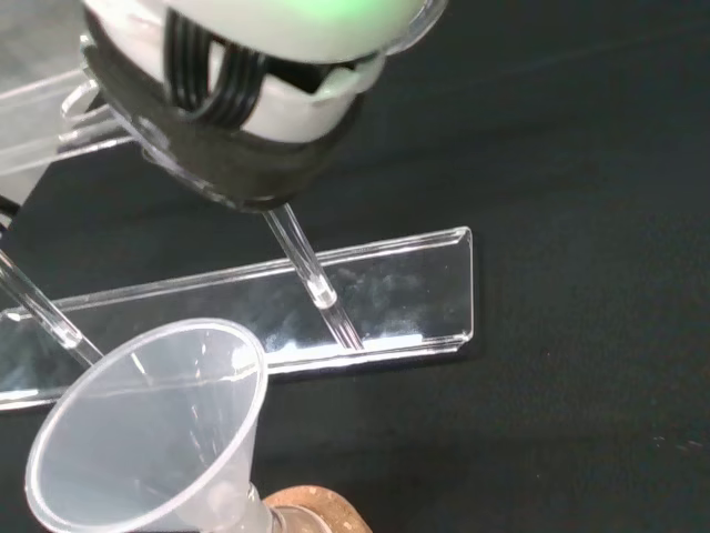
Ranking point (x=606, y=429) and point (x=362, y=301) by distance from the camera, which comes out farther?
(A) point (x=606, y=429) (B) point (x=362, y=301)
(B)
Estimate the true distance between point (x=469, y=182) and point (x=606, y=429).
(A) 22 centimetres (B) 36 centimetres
(A)
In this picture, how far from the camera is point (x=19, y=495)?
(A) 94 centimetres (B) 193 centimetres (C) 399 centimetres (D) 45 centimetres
(D)
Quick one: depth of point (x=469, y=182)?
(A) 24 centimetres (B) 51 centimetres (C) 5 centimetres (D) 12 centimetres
(B)
